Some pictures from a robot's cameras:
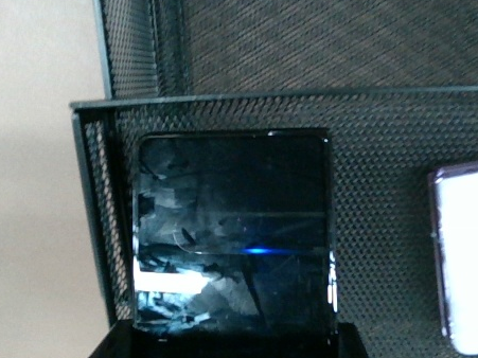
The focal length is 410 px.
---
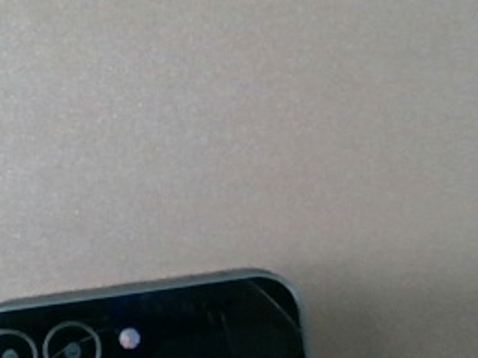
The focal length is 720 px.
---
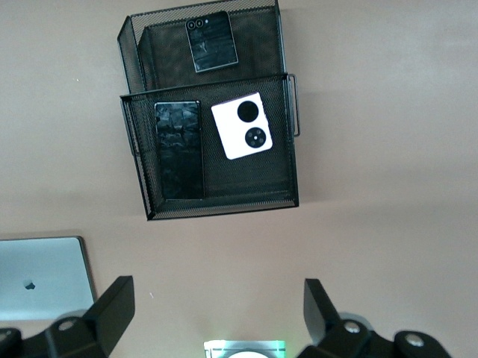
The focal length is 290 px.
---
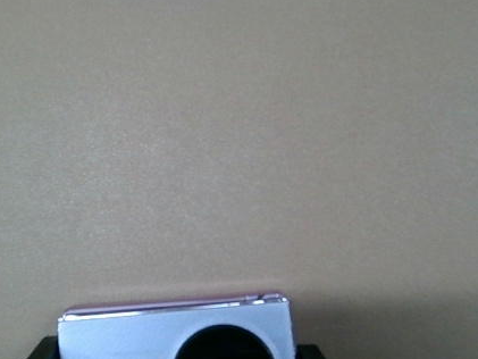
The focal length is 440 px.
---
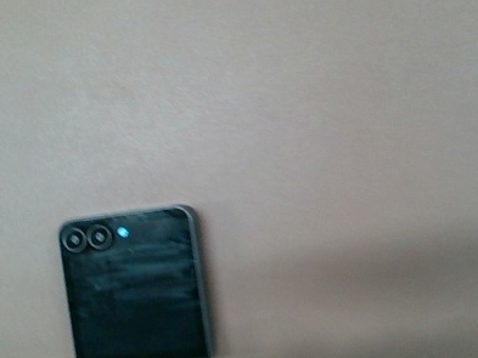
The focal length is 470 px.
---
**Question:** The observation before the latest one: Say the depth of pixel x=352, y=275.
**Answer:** 15 centimetres

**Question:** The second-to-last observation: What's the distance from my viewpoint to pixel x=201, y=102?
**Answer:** 16 centimetres

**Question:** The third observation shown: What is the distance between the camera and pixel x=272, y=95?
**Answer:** 45 centimetres

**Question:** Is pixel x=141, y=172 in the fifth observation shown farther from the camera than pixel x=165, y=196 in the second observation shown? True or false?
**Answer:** True

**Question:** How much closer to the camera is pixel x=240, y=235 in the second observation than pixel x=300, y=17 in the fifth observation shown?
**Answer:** 9 centimetres

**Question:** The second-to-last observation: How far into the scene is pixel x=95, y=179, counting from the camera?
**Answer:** 16 centimetres

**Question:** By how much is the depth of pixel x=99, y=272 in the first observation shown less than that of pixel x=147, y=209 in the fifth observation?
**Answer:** 8 centimetres

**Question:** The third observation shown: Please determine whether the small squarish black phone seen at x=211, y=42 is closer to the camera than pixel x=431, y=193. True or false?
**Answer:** True

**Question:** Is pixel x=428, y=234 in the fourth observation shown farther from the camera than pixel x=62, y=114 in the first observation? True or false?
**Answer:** False

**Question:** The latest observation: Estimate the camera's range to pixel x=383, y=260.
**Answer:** 25 centimetres

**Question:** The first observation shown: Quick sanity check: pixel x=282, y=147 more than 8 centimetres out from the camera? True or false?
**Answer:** True

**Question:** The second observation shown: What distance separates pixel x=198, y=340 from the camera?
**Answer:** 16 centimetres

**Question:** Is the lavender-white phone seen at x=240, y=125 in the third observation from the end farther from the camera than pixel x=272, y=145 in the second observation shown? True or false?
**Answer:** True

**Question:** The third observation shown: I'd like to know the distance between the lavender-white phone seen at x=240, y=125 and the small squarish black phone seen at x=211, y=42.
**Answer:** 16 centimetres

